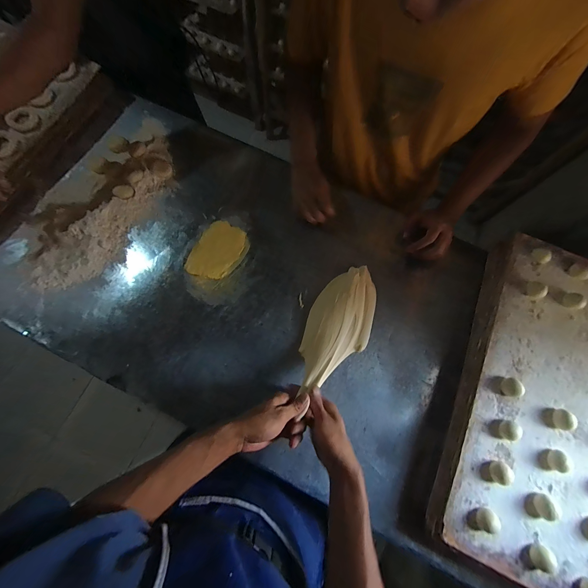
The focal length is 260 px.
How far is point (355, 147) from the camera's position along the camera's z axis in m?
0.588

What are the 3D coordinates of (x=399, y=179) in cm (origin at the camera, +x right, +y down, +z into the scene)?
(25.1, -27.1, 61.5)

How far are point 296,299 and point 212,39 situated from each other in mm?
1734

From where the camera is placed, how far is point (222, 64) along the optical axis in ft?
5.032

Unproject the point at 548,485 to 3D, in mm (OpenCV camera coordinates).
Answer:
(427, 322, 435)

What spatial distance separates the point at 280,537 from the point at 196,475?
0.548 feet

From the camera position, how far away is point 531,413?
18.32 inches

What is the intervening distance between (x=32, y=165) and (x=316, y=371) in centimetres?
79.2

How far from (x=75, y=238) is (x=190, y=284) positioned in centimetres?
27.3

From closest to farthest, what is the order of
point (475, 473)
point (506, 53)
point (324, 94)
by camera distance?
point (506, 53)
point (475, 473)
point (324, 94)

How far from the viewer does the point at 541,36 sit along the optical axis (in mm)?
351

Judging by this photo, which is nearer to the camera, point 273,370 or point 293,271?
point 273,370

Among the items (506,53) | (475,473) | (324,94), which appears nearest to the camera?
(506,53)

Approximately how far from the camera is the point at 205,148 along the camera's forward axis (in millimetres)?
684

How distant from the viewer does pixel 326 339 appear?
50.9 cm

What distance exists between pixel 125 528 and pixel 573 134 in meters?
2.028

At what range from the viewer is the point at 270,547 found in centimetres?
37.6

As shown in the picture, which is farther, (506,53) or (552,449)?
(552,449)

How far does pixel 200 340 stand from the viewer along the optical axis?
53.5cm

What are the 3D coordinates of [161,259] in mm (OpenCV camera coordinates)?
(-293, -77, 573)

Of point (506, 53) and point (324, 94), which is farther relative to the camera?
point (324, 94)

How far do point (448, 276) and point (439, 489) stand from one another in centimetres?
42.9

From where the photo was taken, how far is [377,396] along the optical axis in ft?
1.696
